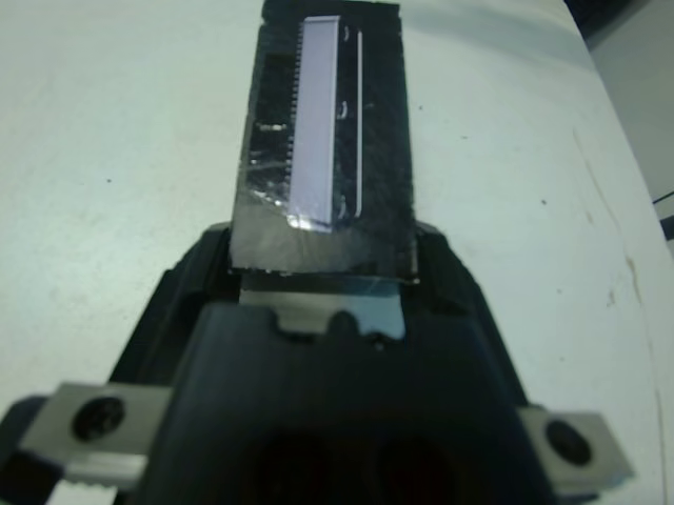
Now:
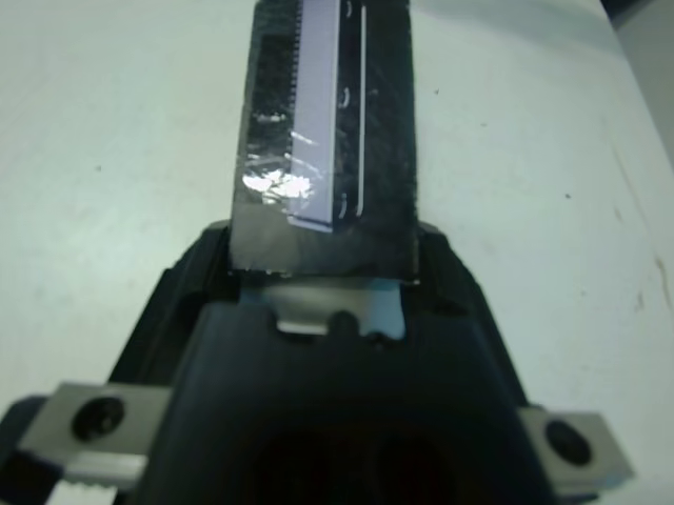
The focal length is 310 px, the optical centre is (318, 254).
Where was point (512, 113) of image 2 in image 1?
[491, 126]
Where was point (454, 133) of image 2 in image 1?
[438, 144]
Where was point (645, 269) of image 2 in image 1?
[619, 270]
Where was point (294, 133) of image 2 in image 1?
[294, 140]
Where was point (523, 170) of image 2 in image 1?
[503, 179]
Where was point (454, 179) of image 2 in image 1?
[439, 187]
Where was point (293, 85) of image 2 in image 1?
[294, 98]
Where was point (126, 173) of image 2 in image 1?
[133, 181]
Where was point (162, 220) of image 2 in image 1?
[167, 225]
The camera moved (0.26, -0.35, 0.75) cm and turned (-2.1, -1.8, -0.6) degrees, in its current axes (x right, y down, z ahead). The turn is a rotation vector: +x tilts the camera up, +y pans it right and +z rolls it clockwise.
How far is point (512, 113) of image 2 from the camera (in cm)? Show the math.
In image 1: (491, 126)
Lens distortion: small
With the camera's turn undone = (491, 126) rotated by (2.1, 1.8, 0.6) degrees = (508, 112)
Disparity in x = 508 − 512 = -4 px, too small to triangulate
Depth by eye ≈ 18.0 cm
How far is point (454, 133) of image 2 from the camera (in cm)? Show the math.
In image 1: (438, 144)
Lens distortion: small
With the camera's turn undone = (438, 144) rotated by (2.1, 1.8, 0.6) degrees = (452, 131)
Disparity in x = 452 − 454 = -2 px, too small to triangulate
Depth by eye ≈ 16.2 cm
